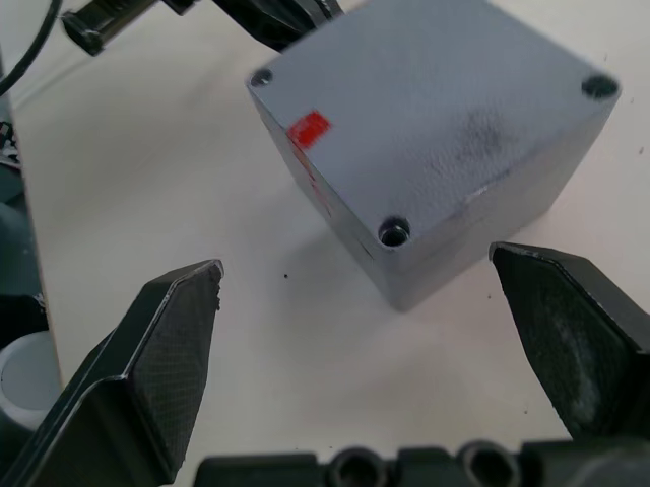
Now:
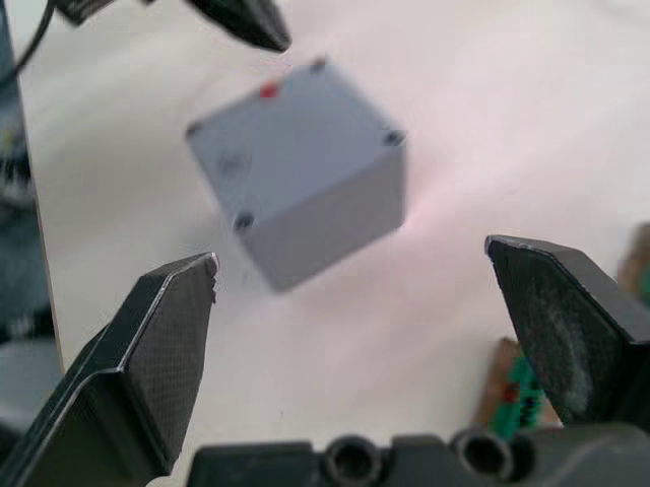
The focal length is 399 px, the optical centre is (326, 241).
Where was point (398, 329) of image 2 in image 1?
[484, 348]
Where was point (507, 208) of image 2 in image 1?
[620, 176]
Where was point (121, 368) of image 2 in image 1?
on the gripper
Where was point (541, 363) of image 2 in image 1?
on the gripper
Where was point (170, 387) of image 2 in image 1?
on the gripper
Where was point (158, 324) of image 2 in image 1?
on the gripper
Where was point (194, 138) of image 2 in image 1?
moved
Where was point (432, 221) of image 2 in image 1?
hidden
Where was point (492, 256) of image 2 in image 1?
on the gripper
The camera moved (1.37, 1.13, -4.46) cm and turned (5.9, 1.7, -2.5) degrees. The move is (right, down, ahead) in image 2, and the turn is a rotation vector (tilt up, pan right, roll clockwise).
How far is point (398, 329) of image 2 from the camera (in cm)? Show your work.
Same point in image 1: (484, 348)
Lens distortion: small
With the camera's turn undone = (484, 348) rotated by (-5.9, -1.7, 2.5) degrees = (470, 399)
Parallax in x = 470 - 398 = 72 px
Pixels from centre = 470 - 326 = 144 px
Depth = (focal length * move right - pixels from centre * move ahead) / parallax = (399 * 1.37 - 144 * (-4.46)) / 72 = (546.63 - (-642.24)) / 72 = 1188.87 / 72 = 16.5 cm
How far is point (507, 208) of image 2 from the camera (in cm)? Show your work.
Same point in image 1: (620, 176)
Lens distortion: small
With the camera's turn undone = (620, 176) rotated by (-5.9, -1.7, 2.5) degrees = (601, 231)
Parallax in x = 601 - 507 = 94 px
Pixels from centre = 601 - 326 = 275 px
Depth = (focal length * move right - pixels from centre * move ahead) / parallax = (399 * 1.37 - 275 * (-4.46)) / 94 = (546.63 - (-1226.5)) / 94 = 1773.13 / 94 = 18.9 cm
